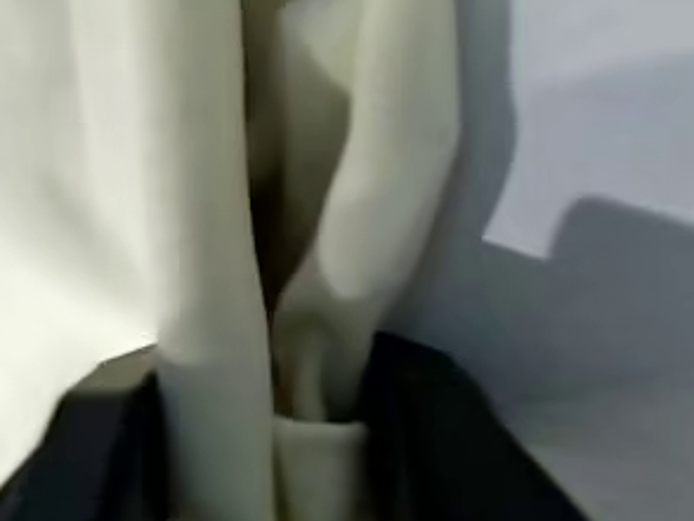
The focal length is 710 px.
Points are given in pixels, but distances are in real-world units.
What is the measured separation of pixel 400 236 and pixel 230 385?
0.98 inches

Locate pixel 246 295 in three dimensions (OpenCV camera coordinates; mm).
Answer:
(-11, 4, 76)

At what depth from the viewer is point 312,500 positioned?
75 mm

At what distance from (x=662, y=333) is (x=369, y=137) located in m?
0.04

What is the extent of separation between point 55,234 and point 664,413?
0.327 feet

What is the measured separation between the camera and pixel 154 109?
7.9cm

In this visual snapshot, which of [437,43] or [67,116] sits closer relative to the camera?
[437,43]

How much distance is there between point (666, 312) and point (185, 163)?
2.08 inches

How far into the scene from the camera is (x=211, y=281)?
7.5 centimetres

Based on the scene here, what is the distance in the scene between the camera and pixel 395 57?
0.259 feet

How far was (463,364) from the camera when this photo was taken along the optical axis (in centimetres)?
8.5

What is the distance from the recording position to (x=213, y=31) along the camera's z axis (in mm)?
82

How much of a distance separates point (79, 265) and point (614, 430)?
88 millimetres

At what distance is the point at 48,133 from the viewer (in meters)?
0.13

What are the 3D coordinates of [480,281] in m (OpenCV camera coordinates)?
(0.016, 0.003, 0.086)

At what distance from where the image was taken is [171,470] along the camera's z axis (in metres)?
0.07

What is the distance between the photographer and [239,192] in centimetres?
7.9

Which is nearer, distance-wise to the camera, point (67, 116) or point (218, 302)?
point (218, 302)

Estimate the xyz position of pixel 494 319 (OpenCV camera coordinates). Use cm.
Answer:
(1.7, 0.7, 8.4)
